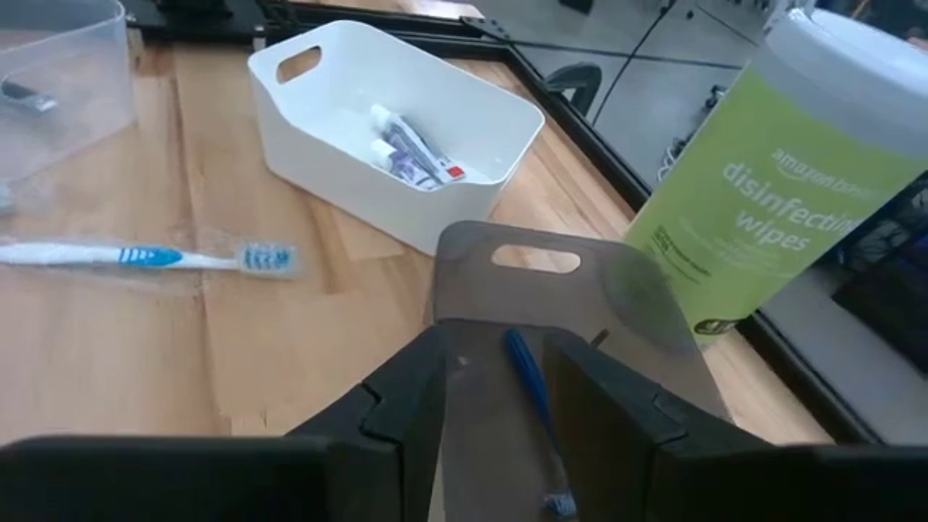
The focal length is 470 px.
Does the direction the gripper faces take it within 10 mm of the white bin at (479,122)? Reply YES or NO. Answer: NO
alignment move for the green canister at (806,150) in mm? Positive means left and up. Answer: (-167, 26)
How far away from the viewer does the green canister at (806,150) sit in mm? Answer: 238
